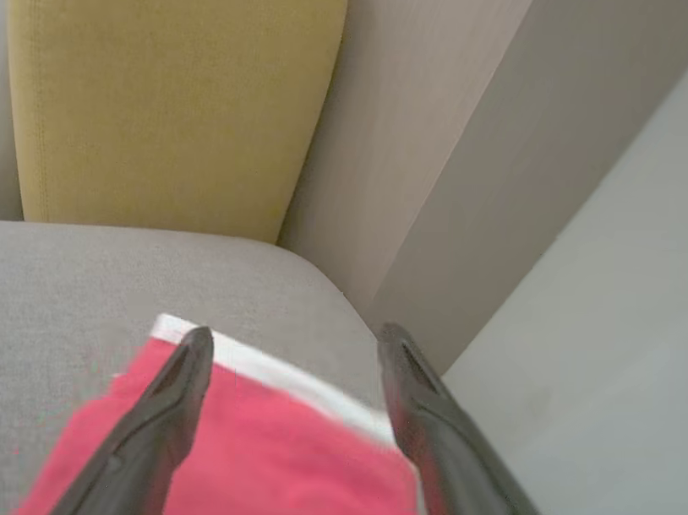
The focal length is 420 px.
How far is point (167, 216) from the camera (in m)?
0.460
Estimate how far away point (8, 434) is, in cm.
19.7
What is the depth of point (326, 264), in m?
0.496
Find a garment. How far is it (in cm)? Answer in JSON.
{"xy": [263, 484], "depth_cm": 22.3}
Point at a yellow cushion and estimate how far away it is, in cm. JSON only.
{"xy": [172, 86], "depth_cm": 37.6}
